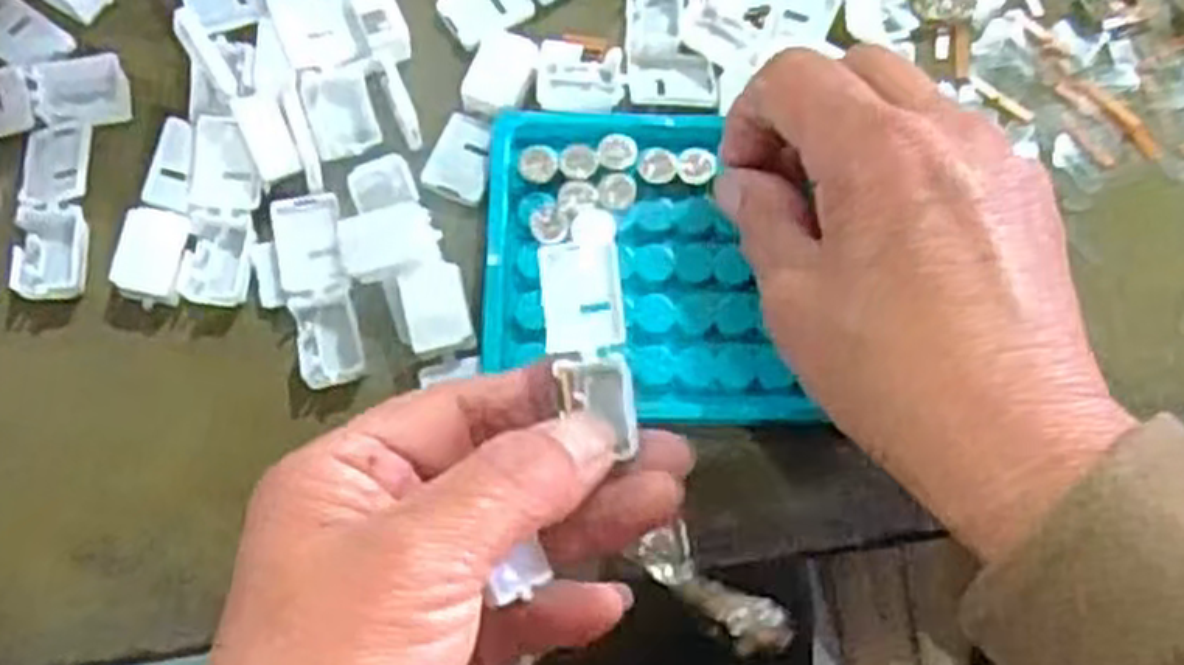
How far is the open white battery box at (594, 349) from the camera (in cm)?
28.9
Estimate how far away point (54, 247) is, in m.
0.335
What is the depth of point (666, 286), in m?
0.338
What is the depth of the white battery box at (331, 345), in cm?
33.8
